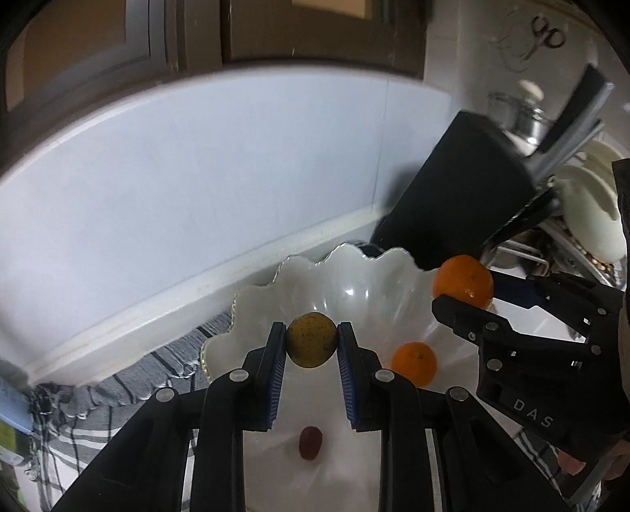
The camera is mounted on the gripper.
* **distance the white scalloped bowl seen at x=354, y=274 to the small yellow-green fruit seen at x=312, y=339 (inches):** 6.7
* **depth to the surface at x=443, y=95 (inches):** 12.1
* **nearer item, the surface at x=187, y=126 vs the small yellow-green fruit seen at x=312, y=339:** small yellow-green fruit seen at x=312, y=339
* **depth reading for the dark red grape seen at x=311, y=442 (inches):** 6.5
* **the white scalloped bowl seen at x=354, y=274 z distance from camera (inches):** 10.7
* **farther from viewpoint the surface at x=308, y=409 vs the surface at x=172, y=336:** surface at x=172, y=336
* **proximity winner the surface at x=250, y=83 vs the surface at x=314, y=273:** surface at x=250, y=83
